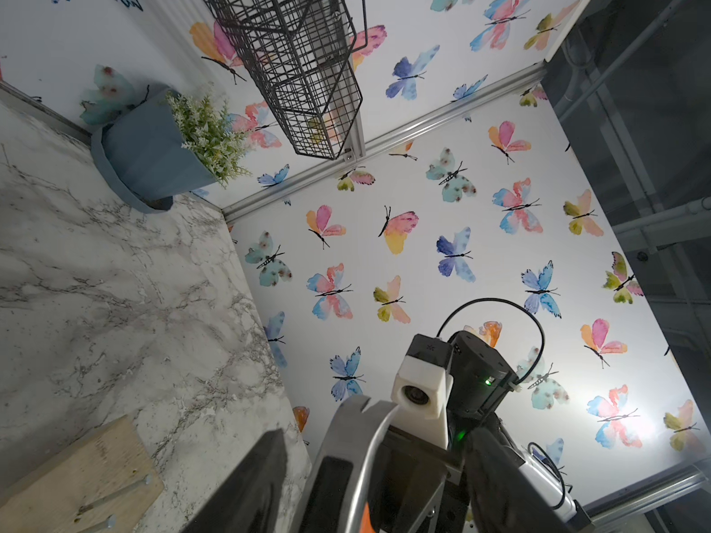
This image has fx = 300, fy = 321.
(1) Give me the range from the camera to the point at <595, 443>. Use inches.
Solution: 27.3 inches
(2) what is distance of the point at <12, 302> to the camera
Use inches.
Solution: 11.2 inches
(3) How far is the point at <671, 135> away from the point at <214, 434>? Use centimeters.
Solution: 285.6 centimeters
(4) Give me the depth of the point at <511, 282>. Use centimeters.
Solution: 75.7 centimeters
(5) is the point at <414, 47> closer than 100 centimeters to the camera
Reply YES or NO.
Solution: YES
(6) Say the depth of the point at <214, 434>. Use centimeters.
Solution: 46.0 centimeters
